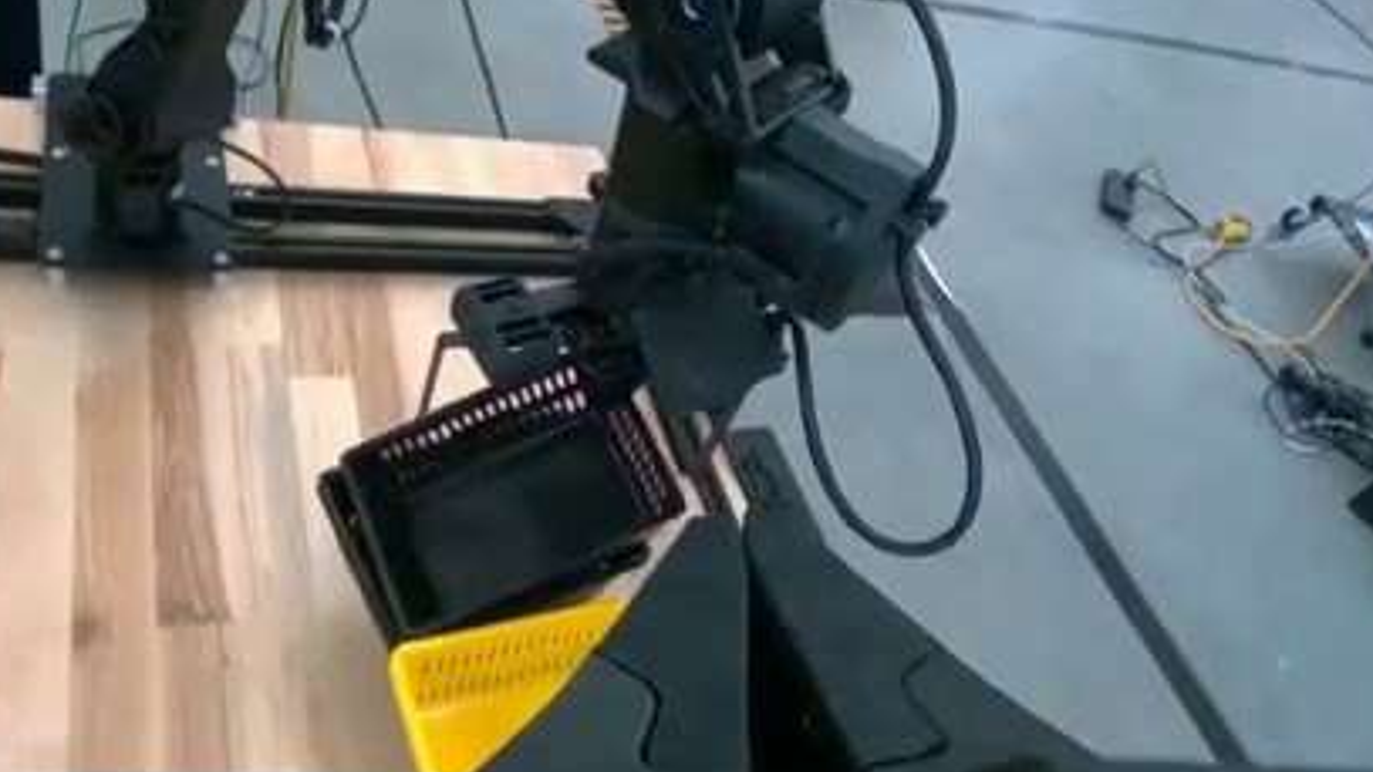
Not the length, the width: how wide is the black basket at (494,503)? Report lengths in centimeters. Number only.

11.8

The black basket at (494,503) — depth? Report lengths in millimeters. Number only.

575

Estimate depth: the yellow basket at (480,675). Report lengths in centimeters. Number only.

57.2

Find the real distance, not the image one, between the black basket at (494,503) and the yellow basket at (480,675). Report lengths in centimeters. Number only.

9.0

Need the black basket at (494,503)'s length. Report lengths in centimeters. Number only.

17.2

